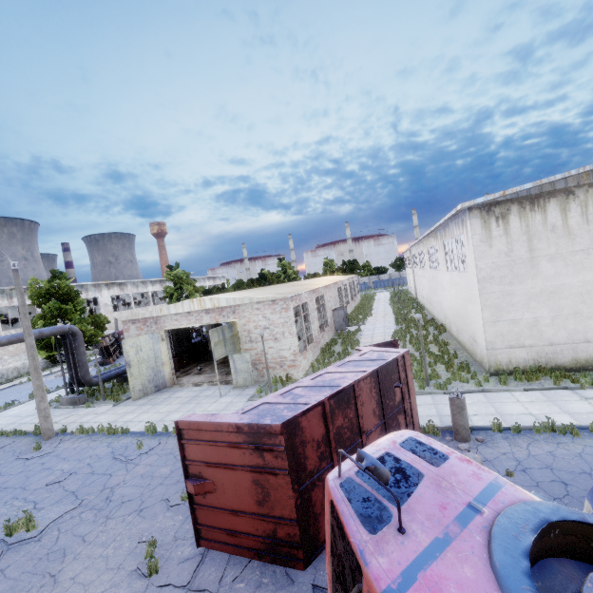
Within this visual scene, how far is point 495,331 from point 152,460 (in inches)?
615

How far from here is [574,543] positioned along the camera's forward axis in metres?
3.25

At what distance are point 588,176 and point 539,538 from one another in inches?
606

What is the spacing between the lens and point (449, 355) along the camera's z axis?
17.4 metres

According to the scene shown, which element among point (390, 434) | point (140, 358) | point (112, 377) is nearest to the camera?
point (390, 434)

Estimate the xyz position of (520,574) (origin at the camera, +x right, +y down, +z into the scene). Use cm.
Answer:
(198, 246, 271)

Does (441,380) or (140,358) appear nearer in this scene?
(441,380)

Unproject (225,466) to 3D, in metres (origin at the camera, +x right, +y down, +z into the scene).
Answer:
(-1.54, 3.69, 6.62)

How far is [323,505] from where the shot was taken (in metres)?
6.74

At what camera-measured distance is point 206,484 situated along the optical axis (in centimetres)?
686

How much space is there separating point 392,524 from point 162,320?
20202mm

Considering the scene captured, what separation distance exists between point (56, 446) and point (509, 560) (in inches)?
705

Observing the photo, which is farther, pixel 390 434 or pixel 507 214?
pixel 507 214

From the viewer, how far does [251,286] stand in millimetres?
51057

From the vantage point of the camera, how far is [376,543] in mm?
3112

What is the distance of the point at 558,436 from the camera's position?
30.4 ft

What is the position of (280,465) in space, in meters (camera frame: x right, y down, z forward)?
(-0.32, 3.40, 6.14)

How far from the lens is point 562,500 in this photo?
22.9 feet

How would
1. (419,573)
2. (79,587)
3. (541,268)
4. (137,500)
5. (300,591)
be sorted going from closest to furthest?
(419,573) < (300,591) < (79,587) < (137,500) < (541,268)

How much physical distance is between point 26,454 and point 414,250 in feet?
131

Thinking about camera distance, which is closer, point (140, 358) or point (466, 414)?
point (466, 414)

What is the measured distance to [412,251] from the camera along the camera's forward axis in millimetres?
42251

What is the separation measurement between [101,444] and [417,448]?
47.5 feet
